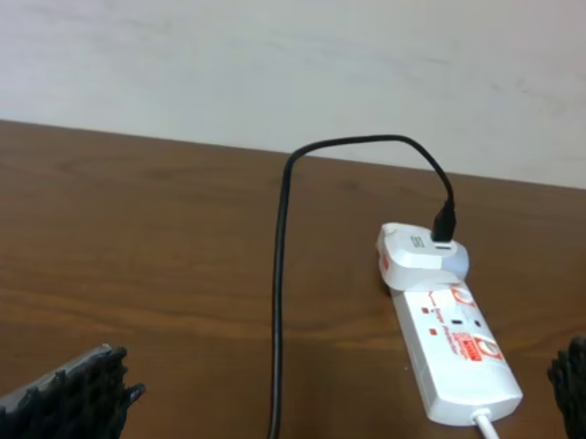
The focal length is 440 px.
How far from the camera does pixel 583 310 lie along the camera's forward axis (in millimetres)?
386

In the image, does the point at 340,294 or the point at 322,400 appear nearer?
the point at 322,400

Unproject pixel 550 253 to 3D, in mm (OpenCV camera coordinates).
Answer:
(286, 38, 460)

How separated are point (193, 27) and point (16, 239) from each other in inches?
12.35

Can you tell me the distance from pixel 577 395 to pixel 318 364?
0.233m

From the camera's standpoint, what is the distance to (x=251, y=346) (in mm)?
315

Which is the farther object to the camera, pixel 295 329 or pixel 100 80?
pixel 100 80

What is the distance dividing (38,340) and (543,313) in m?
0.404

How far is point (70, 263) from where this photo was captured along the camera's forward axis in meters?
0.377

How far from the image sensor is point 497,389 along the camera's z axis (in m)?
0.269

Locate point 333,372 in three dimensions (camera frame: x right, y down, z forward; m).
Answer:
(0.028, 0.106, 0.300)

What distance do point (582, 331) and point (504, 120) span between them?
0.344m

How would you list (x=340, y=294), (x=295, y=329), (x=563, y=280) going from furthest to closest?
(x=563, y=280) → (x=340, y=294) → (x=295, y=329)

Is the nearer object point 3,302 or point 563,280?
point 3,302

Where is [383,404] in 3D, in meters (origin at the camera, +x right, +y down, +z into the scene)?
(0.060, 0.122, 0.281)

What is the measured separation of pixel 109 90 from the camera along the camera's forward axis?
1.922 feet

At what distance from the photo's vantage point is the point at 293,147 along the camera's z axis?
2.052ft

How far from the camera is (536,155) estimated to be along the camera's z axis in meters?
0.629

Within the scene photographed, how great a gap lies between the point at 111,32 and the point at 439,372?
52.8 centimetres

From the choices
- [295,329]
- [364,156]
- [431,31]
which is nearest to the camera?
[295,329]

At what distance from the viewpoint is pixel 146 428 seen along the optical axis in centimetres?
25.7

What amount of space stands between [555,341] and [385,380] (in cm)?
16.5

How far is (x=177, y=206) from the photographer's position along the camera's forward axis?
468 mm
